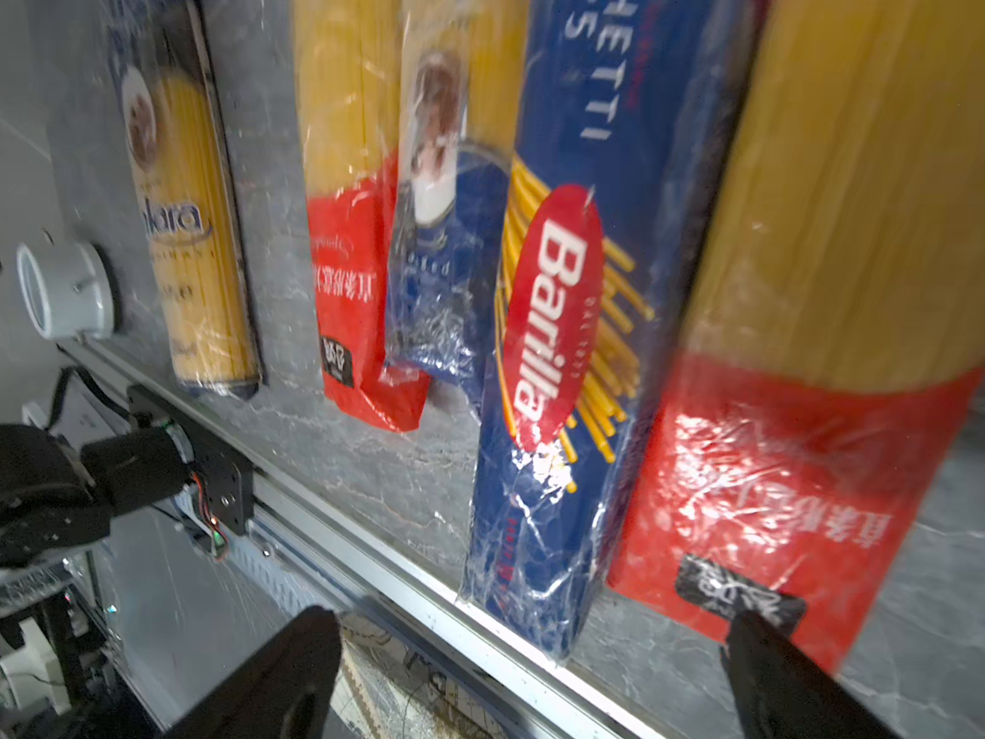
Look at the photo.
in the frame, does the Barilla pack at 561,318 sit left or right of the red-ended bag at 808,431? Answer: left
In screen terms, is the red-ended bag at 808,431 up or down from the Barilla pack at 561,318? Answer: down
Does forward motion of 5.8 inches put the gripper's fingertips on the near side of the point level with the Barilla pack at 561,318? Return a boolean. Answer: false
